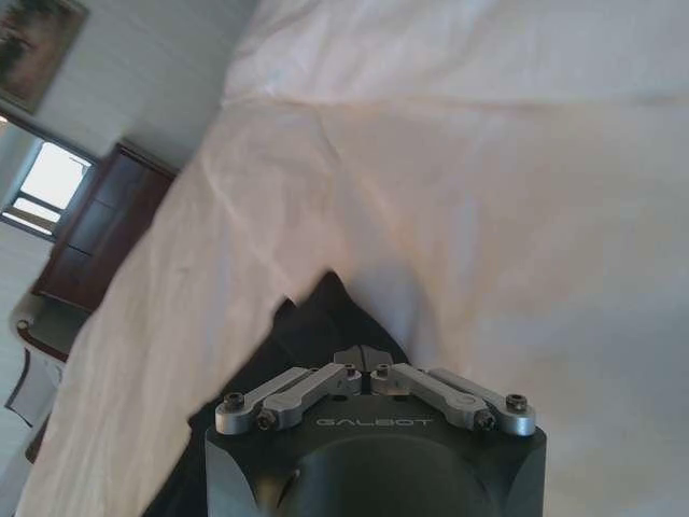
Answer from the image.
Give the depth of the spot at x=464, y=99 relative to the camera. (in metres)
0.33 m.
How far away from the viewer does the spot at x=33, y=142 sit? (in metres)
2.81 m.
camera to the spot at x=145, y=33 distance pls
(in metres)
2.87 m.
For this image, determine the depth of the spot at x=415, y=204. (in metres)
0.33 m.
How far is it from the spot at x=160, y=57 over to the spot at x=145, y=33? (in metres)
0.16 m.
Now find how far the spot at x=415, y=204 is from the spot at x=33, y=142. (in metres)
3.35 m.
